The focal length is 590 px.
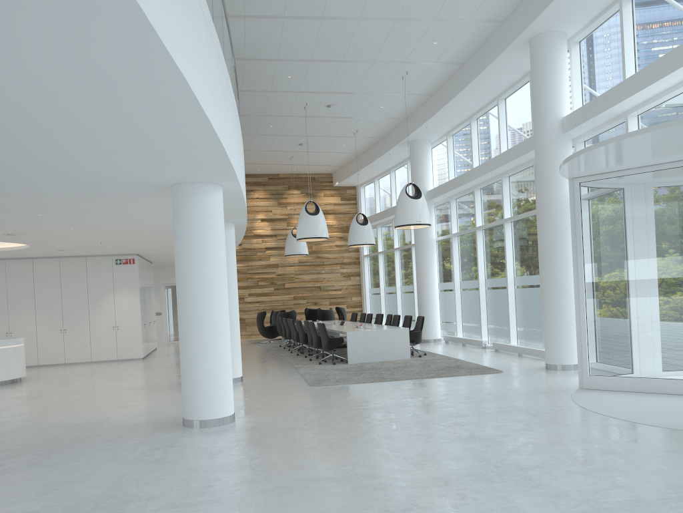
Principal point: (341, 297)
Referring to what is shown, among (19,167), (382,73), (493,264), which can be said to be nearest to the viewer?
(19,167)

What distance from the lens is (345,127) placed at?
716 inches

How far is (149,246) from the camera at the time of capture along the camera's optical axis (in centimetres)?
1545

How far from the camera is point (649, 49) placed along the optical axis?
29.9ft

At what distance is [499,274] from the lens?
1493 cm

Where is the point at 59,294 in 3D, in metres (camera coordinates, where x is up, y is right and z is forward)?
(0.09, -8.01, 16.81)

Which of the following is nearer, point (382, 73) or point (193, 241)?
point (193, 241)

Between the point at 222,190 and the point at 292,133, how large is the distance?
11.4 meters

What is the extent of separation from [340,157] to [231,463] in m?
17.7

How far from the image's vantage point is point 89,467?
5.90m

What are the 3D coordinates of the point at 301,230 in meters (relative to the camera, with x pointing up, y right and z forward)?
(1.76, -1.04, 15.50)

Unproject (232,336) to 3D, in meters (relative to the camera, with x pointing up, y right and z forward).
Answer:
(-0.75, -2.08, 11.31)

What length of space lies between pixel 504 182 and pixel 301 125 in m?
6.63

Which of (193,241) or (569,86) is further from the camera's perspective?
(569,86)

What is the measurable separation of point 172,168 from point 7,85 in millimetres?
2720

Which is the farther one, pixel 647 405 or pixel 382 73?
pixel 382 73

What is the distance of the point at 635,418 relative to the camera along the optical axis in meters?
6.74

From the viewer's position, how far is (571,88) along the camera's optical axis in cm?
1110

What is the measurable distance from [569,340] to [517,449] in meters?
5.62

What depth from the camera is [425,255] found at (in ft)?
58.7

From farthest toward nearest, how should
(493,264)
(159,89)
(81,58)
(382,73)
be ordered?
(493,264) → (382,73) → (159,89) → (81,58)

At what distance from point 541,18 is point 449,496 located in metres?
8.87

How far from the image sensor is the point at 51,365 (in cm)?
1678
